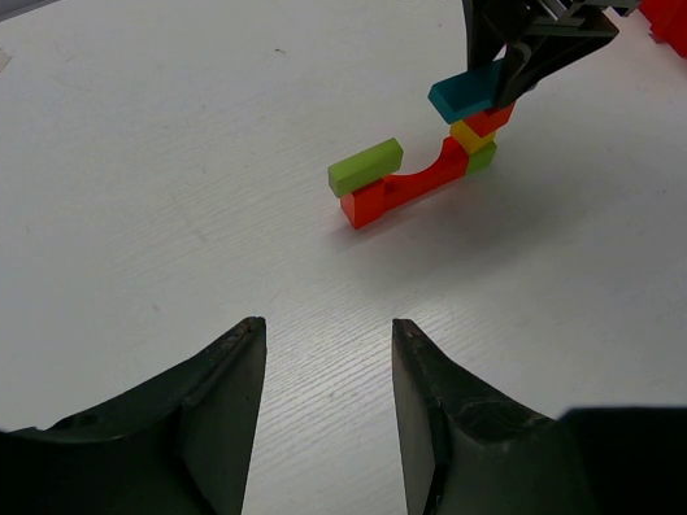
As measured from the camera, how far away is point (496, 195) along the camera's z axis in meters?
0.404

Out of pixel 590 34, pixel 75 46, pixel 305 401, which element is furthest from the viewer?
pixel 75 46

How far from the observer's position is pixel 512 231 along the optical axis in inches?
15.37

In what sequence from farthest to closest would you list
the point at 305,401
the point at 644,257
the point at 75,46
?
the point at 75,46, the point at 644,257, the point at 305,401

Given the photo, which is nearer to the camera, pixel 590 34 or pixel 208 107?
pixel 590 34

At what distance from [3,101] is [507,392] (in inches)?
19.33

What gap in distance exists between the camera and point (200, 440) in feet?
0.299

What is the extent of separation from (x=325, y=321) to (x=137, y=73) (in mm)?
293

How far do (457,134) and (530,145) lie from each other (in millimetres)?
75

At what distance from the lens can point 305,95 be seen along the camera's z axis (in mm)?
450

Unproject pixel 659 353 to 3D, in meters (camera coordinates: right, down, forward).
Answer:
(0.220, 0.067, 0.349)

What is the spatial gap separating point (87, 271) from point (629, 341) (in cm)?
40.0

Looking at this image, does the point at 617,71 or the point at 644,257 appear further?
the point at 617,71

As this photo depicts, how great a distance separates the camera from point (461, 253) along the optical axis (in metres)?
0.384

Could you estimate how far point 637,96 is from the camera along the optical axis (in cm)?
43.9

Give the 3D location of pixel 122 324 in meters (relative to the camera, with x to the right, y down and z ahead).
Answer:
(-0.161, 0.049, 0.369)

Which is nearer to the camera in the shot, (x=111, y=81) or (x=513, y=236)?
(x=513, y=236)

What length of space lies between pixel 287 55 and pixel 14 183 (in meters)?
0.258

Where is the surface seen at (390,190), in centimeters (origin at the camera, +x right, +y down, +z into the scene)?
(3.5, -5.0, 38.0)

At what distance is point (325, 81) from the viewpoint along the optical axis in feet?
1.494

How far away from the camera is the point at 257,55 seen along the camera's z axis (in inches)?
18.52

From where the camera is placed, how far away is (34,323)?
37.2 centimetres

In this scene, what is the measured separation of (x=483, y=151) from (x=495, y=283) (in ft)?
0.333
